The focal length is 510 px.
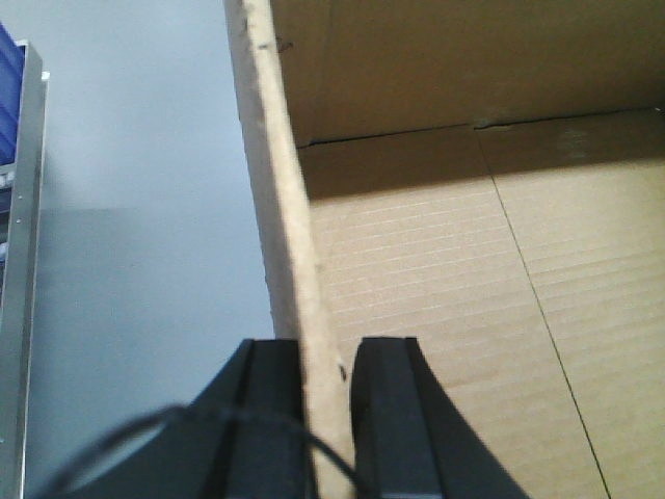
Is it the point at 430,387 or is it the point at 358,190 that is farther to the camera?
the point at 358,190

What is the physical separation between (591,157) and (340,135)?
0.569ft

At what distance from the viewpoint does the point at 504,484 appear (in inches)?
2.65

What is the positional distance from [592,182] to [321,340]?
316 millimetres

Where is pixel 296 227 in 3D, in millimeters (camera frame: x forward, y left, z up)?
(94, 4, 0)

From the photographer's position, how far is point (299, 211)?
94mm

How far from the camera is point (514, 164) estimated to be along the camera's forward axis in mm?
346

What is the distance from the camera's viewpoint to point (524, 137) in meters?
0.36

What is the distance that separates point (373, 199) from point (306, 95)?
7.9cm

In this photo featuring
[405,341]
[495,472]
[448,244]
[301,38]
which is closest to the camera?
[495,472]

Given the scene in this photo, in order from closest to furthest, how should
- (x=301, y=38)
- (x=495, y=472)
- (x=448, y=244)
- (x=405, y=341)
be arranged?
(x=495, y=472) → (x=405, y=341) → (x=301, y=38) → (x=448, y=244)

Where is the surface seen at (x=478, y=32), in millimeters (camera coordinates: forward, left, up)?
(270, -83, 101)

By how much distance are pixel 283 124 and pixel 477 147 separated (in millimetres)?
277

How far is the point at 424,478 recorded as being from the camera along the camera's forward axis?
6.9cm

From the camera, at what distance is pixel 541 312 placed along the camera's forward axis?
0.993ft

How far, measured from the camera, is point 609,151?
35.7cm

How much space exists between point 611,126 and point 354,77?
0.671 ft

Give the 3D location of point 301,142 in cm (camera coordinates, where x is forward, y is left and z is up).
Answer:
(33.8, 1.2, 5.5)

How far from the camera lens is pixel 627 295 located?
1.022ft

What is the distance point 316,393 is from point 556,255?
10.86 inches

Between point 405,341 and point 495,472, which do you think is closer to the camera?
point 495,472

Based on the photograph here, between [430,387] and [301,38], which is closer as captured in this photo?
[430,387]

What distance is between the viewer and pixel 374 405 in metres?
0.08
